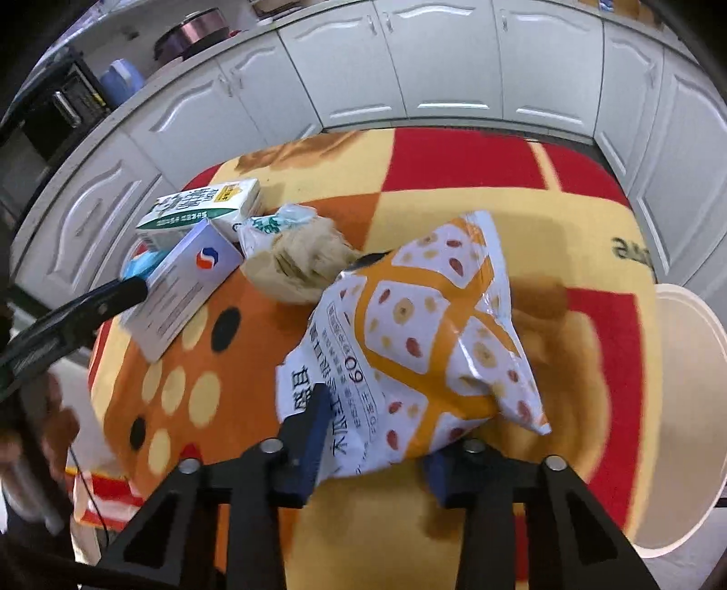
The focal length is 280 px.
Operator: At what distance from the camera does pixel (138,308) appear in centimetres?
Robot: 16.5 cm
Operator: Are the camera and pixel (573,467) separated by more than 5.7 cm? Return a boolean.
Robot: True
Operator: Tell me the distance from the viewpoint to pixel (326,134). [centimetres]
Robot: 26.3 cm
Operator: depth check: pixel (251,104) vs pixel (488,300), which is farther
Robot: Pixel (251,104)
